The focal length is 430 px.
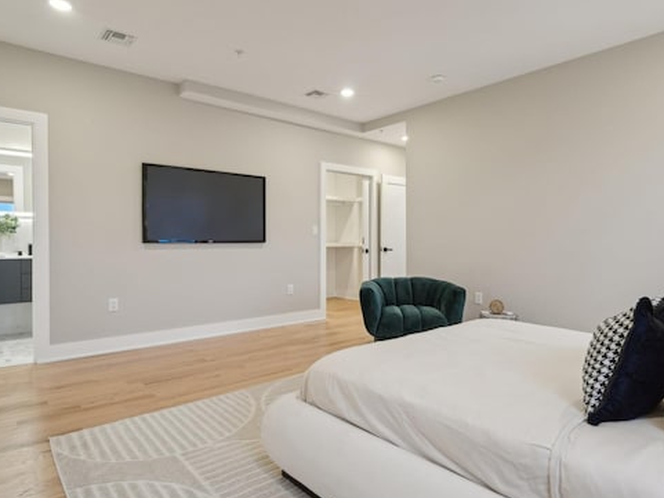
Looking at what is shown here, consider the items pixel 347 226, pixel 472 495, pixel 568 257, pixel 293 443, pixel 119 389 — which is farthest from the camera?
pixel 347 226

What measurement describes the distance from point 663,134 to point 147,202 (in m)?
4.50

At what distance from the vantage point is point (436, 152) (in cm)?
490

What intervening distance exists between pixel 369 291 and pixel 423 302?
65 cm

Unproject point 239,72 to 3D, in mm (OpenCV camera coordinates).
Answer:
(-877, -1680, 4107)

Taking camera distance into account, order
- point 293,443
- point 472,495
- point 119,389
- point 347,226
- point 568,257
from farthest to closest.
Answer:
1. point 347,226
2. point 568,257
3. point 119,389
4. point 293,443
5. point 472,495

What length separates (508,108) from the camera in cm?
424

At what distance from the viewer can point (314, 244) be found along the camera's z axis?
564cm

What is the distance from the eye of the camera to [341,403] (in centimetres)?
167

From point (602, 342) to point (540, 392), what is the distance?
0.83 ft

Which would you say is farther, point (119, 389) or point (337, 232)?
point (337, 232)

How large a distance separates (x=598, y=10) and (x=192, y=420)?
3.78 metres

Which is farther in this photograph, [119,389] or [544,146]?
[544,146]

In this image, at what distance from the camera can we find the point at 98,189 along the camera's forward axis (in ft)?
13.2

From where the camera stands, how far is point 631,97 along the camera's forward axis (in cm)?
342

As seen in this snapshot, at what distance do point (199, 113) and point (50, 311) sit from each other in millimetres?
2409

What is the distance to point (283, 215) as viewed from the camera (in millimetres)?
5366

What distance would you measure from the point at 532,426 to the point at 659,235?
2925 millimetres

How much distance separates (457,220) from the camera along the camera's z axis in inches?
185

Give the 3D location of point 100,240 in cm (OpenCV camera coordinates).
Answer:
(-216, -8, 405)

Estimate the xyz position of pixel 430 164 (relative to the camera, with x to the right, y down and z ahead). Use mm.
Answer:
(1135, -971, 4965)

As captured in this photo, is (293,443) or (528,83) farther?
(528,83)

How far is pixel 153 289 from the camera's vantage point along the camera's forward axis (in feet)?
14.4
